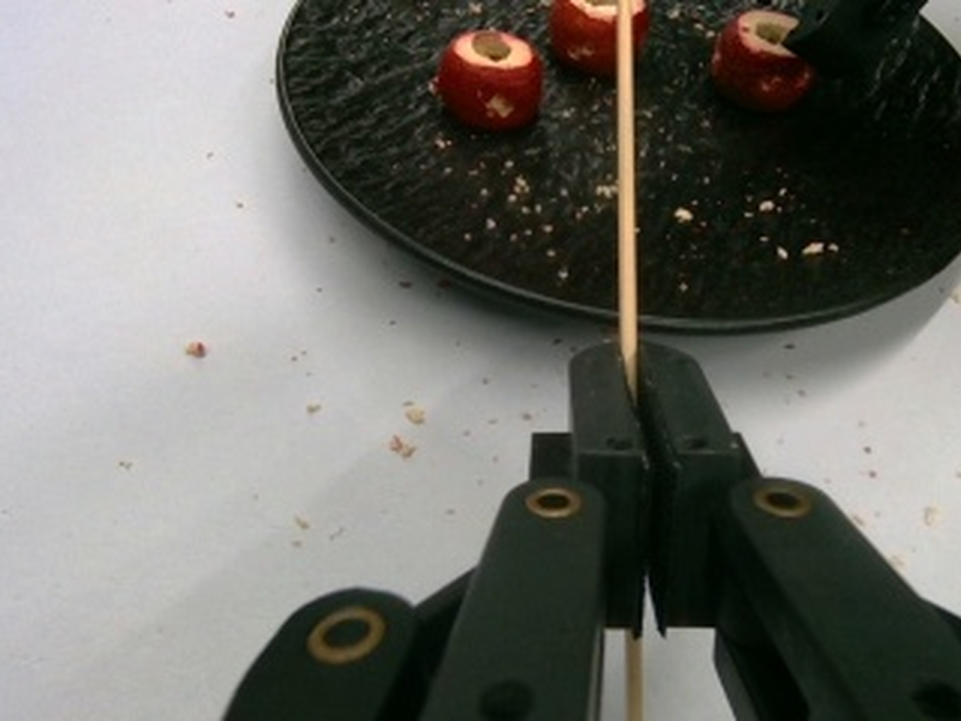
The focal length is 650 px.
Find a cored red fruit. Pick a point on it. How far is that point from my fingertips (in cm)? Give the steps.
Where the fingertips would meet: pixel (614, 404), depth ≈ 11.4 cm
Cored red fruit: pixel (491, 67), depth ≈ 17.4 cm
Forward = object depth - fingertip depth = 17.4 - 11.4 = 6.0 cm
Right of the fingertips ≈ -2.8 cm
Down from the fingertips ≈ -8.6 cm
Total distance = sqrt(forward^2 + right^2 + down^2) = sqrt(6.0^2 + (-2.8)^2 + (-8.6)^2) = 10.9 cm
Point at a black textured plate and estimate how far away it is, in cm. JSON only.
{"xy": [812, 205], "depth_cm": 17.8}
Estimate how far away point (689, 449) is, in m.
0.076
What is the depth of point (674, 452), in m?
0.075
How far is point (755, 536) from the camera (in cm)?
6.5
